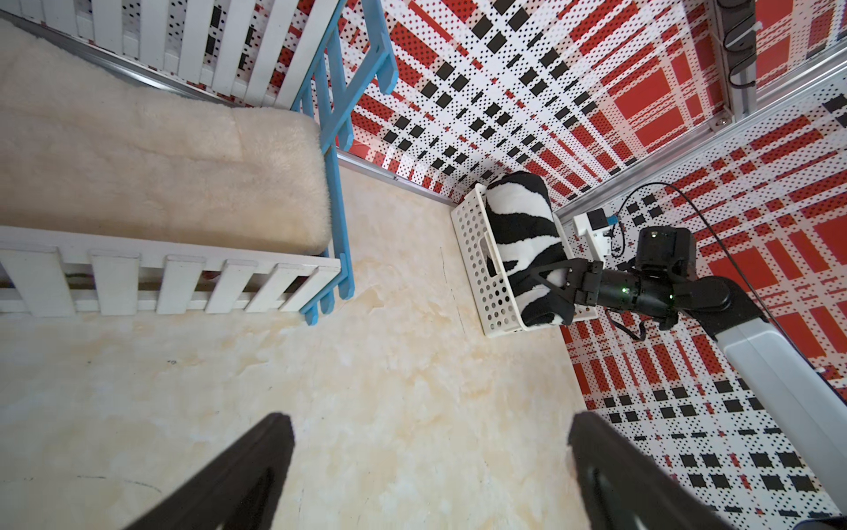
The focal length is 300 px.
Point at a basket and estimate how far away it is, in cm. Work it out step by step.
Position in the image: (476, 256)
Edges: (456, 207), (522, 330)
Span in the image = sqrt((522 - 456)**2 + (330 - 207)**2) = 140 px
Real span ~ 24.7 cm
Distance = focal length * real span / span in the image = 300 * 24.7 / 140 = 52.9 cm
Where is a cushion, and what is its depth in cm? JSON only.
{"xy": [160, 160], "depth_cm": 22.7}
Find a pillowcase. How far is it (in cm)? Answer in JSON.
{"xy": [518, 229], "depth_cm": 51.0}
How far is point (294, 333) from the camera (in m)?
0.309
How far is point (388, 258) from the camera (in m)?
0.439
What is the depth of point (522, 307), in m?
0.481
